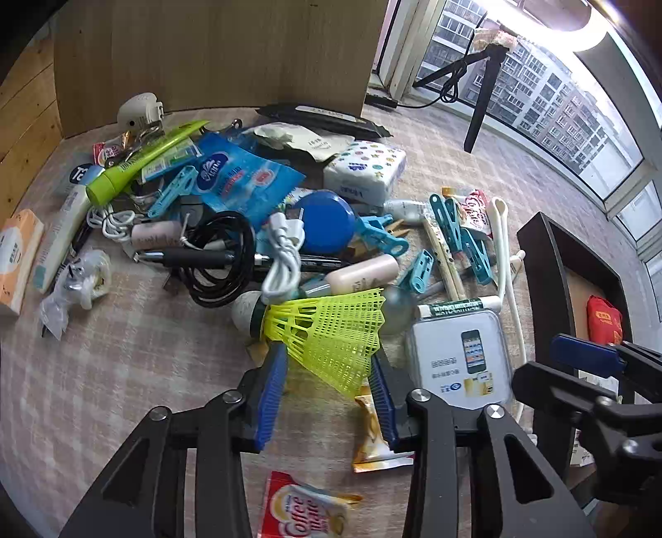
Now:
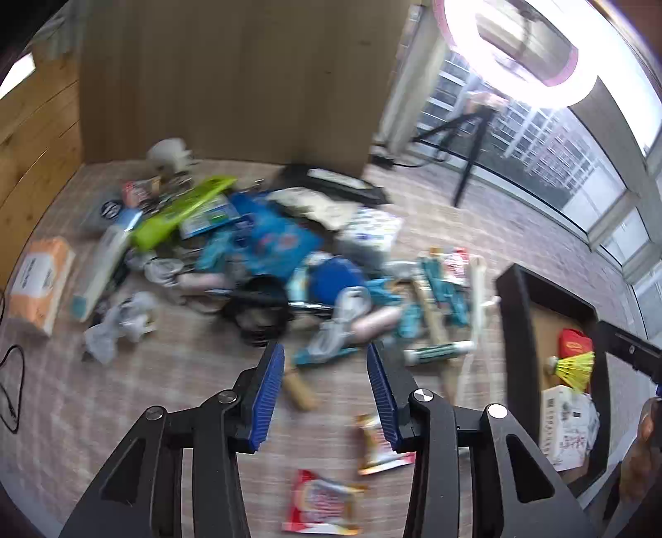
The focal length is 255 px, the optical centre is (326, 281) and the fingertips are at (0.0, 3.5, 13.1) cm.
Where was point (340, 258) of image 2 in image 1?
[328, 192]
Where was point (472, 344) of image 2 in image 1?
[500, 303]
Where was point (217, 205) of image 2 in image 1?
[184, 148]
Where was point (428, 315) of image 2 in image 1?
[444, 265]
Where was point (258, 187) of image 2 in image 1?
[235, 127]
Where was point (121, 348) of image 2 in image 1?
[73, 317]
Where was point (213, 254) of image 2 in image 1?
[168, 198]
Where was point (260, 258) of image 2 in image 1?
[225, 200]
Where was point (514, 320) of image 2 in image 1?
[541, 281]
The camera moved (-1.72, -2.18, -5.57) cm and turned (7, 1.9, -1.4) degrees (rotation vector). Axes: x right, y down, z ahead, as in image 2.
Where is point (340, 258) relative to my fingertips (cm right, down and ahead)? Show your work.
In image 1: (328, 192)
Lens distortion: too large to triangulate
Depth by eye ≈ 25.0 cm
Right of the camera = (x − centre x) × depth ÷ focal length = (340 − 326) × 25.0 ÷ 255 = 1.4 cm
Down from the camera = (y − centre y) × depth ÷ focal length = (258 − 281) × 25.0 ÷ 255 = -2.3 cm
Offset = (right, down, depth) − fingertips = (1.4, -2.3, 25.0) − (0.0, 3.5, 13.1) = (1.4, -5.8, 11.9) cm
Between the fingers? no
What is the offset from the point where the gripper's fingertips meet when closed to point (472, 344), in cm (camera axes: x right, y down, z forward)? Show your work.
In image 1: (500, 303)
Lens distortion: too large to triangulate
Depth by eye ≈ 22.0 cm
Right of the camera ≈ 14.6 cm
Down from the camera ≈ 6.4 cm
Offset = (right, down, depth) − fingertips = (14.6, 6.4, 22.0) − (0.0, 3.5, 13.1) = (14.6, 2.9, 8.9) cm
Between the fingers? no
